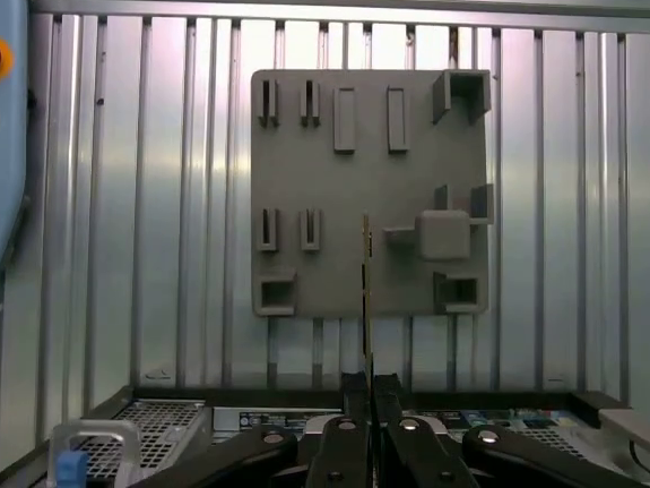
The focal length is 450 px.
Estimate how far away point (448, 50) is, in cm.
40.9
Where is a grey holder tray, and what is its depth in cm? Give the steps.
Position in the image: (386, 145)
Edge pixels: (252, 193), (492, 193)
Apparent size = 492 - 252 = 240 px
Actual size ~ 20.0 cm
Depth = focal length * actual size / apparent size = 450 * 20.0 / 240 = 37.5 cm
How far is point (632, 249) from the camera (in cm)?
40.5
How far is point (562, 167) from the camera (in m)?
0.407
